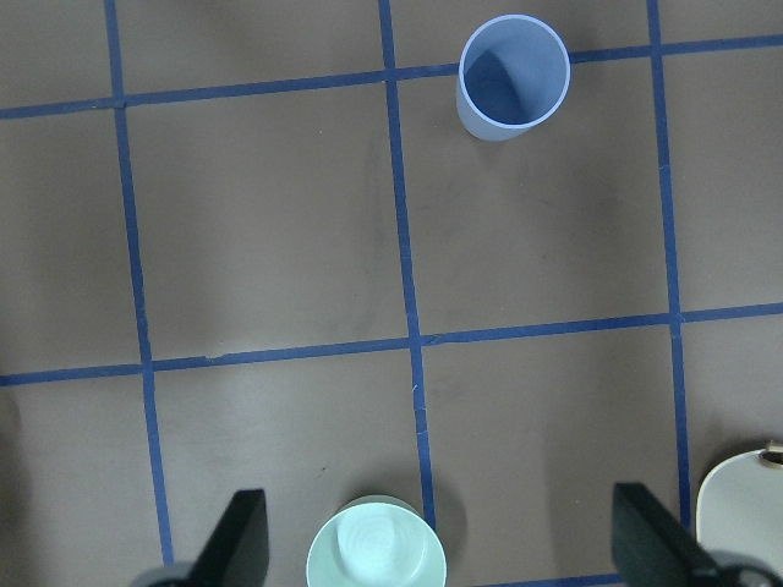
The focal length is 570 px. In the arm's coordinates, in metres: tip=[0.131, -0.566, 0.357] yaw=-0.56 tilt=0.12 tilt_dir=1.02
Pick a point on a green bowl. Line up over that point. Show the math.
Green bowl: pixel (377, 549)
Going straight down, the gripper lands at: (409, 362)
Gap right in the image ≈ -0.033 m
Gap up in the image ≈ -0.174 m
Image right, in the arm's axes = (cos(yaw), sin(yaw)) = (cos(-0.56), sin(-0.56)) = (0.847, -0.531)
Image up, in the arm's axes = (-sin(yaw), cos(yaw)) = (0.531, 0.847)
Move = gap right × image right + gap up × image up = -0.033 × (0.847, -0.531) + (-0.174) × (0.531, 0.847) = (-0.120, -0.130) m
Goal = tip + move = (0.131, -0.566) + (-0.120, -0.130) = (0.011, -0.696) m
Distance to move = √((-0.120)² + (-0.130)²) = 0.177 m
Already lined up (within 0.02 m)? 0.177 ≥ 0.02, so no
